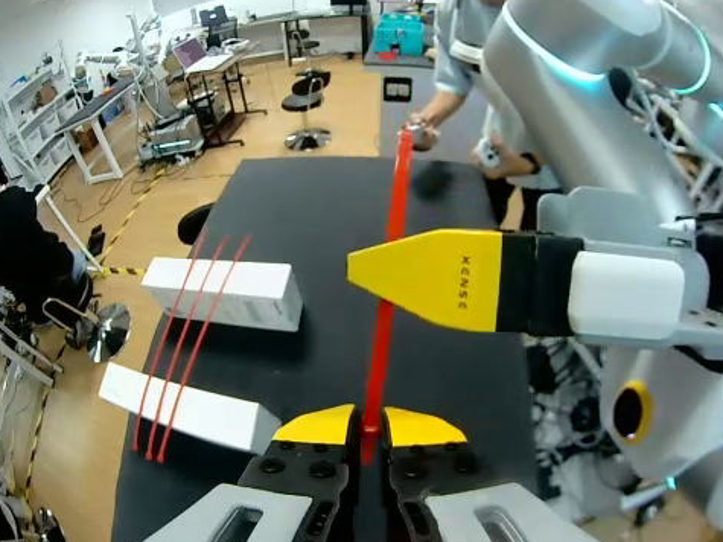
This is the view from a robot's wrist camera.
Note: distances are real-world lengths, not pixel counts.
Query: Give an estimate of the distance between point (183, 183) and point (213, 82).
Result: 219 centimetres
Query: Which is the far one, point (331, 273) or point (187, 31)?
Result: point (187, 31)
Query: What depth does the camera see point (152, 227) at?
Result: 189 centimetres
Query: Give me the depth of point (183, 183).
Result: 217 centimetres
